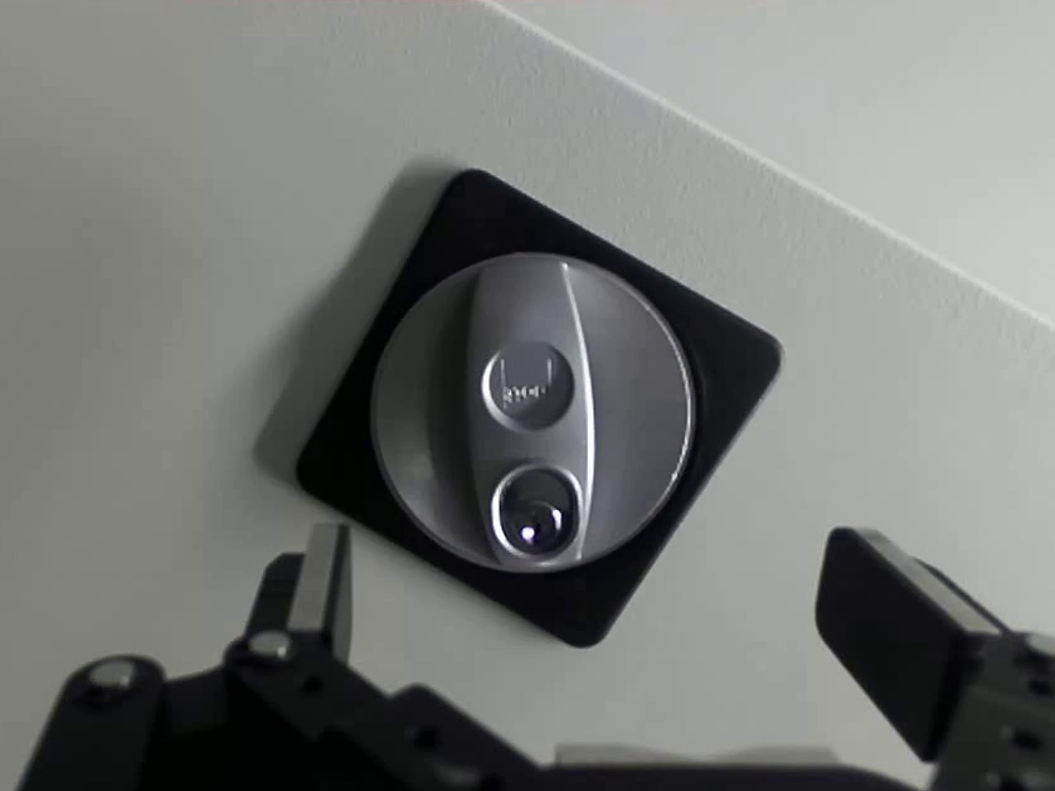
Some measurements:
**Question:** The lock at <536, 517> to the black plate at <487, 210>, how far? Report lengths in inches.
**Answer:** ~3.1 inches

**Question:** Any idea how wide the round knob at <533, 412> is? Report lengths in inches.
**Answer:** Best guess: 3.3 inches.

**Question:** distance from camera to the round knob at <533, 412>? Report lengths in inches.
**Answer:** The depth is 8.4 inches.

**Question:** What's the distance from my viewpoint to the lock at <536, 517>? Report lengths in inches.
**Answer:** Estimated at 8.4 inches.

